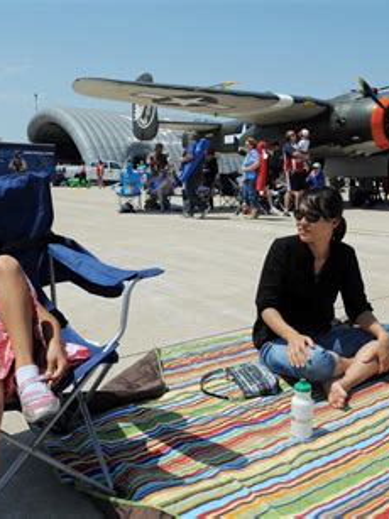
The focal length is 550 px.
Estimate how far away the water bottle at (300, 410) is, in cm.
246.7
